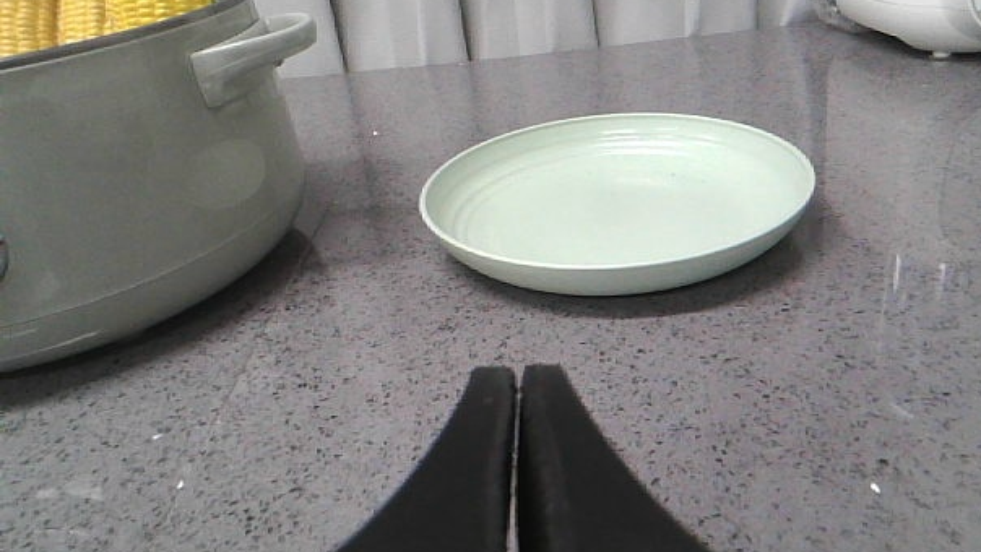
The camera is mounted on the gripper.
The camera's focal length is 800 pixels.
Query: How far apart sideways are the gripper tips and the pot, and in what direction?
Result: Left by 14.8 cm.
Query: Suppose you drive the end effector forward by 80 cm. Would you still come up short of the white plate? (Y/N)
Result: N.
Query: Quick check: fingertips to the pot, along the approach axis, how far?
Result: 21.9 cm.
